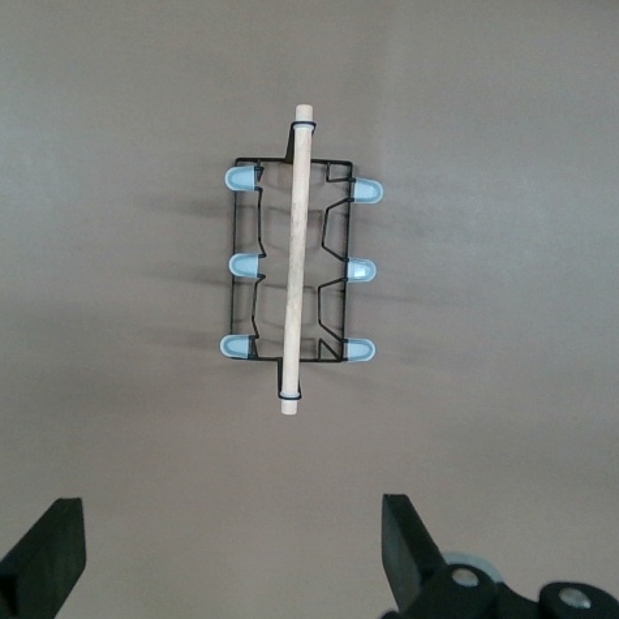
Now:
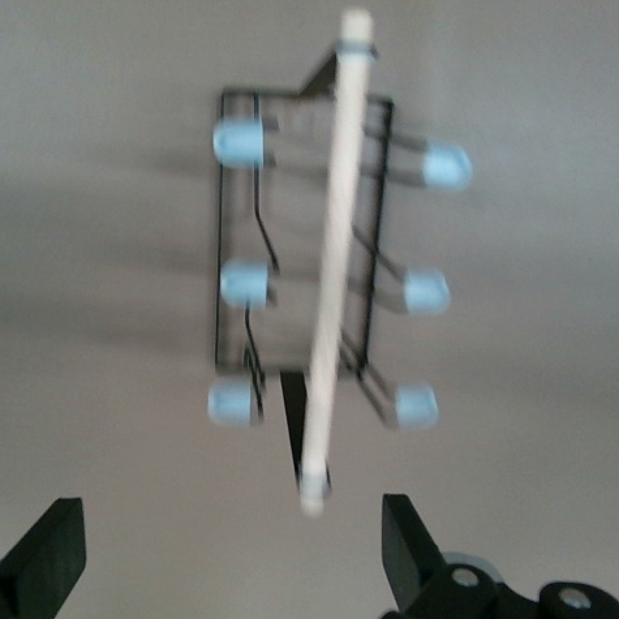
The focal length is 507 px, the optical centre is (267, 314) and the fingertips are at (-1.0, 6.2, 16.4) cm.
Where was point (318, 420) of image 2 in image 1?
[290, 347]
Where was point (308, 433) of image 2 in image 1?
[284, 362]
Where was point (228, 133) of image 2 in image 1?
[235, 176]
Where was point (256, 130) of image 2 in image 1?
[250, 171]
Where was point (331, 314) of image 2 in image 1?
[299, 278]
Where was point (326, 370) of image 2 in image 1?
[297, 316]
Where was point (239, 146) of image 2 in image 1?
[242, 183]
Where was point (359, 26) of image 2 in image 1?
[309, 110]
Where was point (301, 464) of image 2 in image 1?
[281, 388]
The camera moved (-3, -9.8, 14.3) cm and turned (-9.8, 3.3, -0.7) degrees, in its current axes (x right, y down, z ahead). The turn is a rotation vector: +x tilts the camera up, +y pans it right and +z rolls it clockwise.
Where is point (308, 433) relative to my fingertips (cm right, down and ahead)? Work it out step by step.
In image 1: (284, 362)
Lens distortion: small
With the camera's turn undone = (284, 362) rotated by (9.8, -3.3, 0.7) degrees = (255, 275)
Parallax in y = 275 − 433 = -158 px
Pixels from centre = 275 − 314 = -39 px
Depth = (focal length × move down − pixels from centre × move ahead) / parallax = (507 × (-9.8) − (-39) × 14.3) / (-158) = (-4968.6 − (-557.7)) / (-158) = -4410.9 / (-158) = 27.9 cm
Right of the camera = (x − centre x) × depth / focal length = (308 − 267) × 27.9 / 507 = 2.3 cm
Down from the camera = (y − centre y) × depth / focal length = (433 − 314) × 27.9 / 507 = 6.5 cm
Offset = (right, down, depth) − fingertips = (2.3, 6.5, 27.9) − (-1.0, 6.2, 16.4) = (3.3, 0.3, 11.5) cm
Is that point where the fingertips would close? no
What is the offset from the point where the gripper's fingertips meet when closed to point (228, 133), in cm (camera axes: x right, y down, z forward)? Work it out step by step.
In image 1: (235, 176)
Lens distortion: small
With the camera's turn undone = (235, 176) rotated by (9.8, -3.3, 0.7) degrees = (205, 76)
Parallax in y = 76 − 133 = -57 px
Pixels from centre = 76 − 314 = -238 px
Depth = (focal length × move down − pixels from centre × move ahead) / parallax = (507 × (-9.8) − (-238) × 14.3) / (-57) = (-4968.6 − (-3403.4)) / (-57) = -1565.2 / (-57) = 27.5 cm
Right of the camera = (x − centre x) × depth / focal length = (228 − 267) × 27.5 / 507 = -2.1 cm
Down from the camera = (y − centre y) × depth / focal length = (133 − 314) × 27.5 / 507 = -9.8 cm
Offset = (right, down, depth) − fingertips = (-2.1, -9.8, 27.5) − (-1.0, 6.2, 16.4) = (-1.1, -16.0, 11.1) cm
Is that point where the fingertips would close? no
